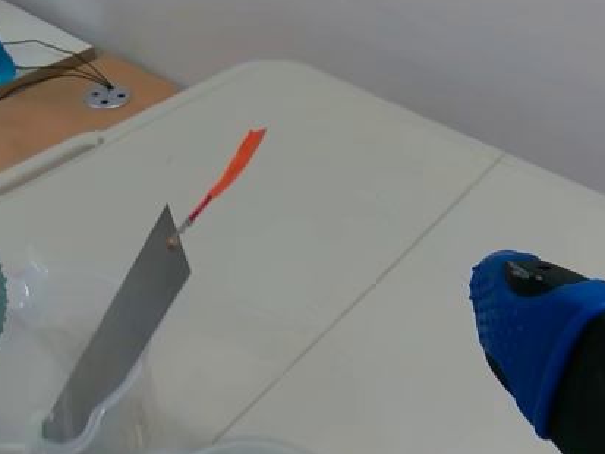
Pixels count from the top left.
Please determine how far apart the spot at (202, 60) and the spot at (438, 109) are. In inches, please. Roughly 15.8 in
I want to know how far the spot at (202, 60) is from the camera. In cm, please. Roughly 90.2 cm
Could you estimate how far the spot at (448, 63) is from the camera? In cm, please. Roughly 64.5 cm
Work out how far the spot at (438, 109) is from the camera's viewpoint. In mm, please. Roughly 684 mm
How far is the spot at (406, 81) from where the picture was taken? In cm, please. Roughly 69.2 cm
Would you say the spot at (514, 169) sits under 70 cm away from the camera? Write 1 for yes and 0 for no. 1
